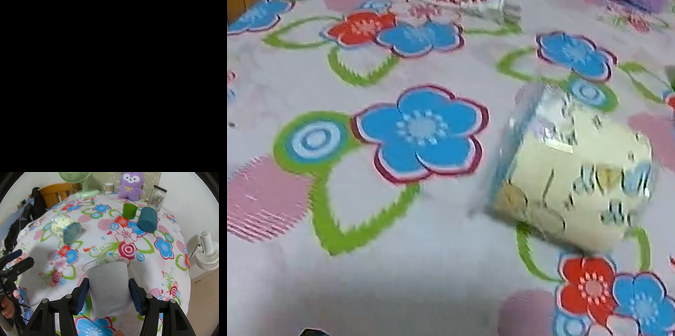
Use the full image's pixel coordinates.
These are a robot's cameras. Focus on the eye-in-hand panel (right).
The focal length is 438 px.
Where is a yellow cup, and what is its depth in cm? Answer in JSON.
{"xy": [572, 179], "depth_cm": 18.5}
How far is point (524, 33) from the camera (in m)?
0.378
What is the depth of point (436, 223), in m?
0.219
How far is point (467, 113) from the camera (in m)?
0.283
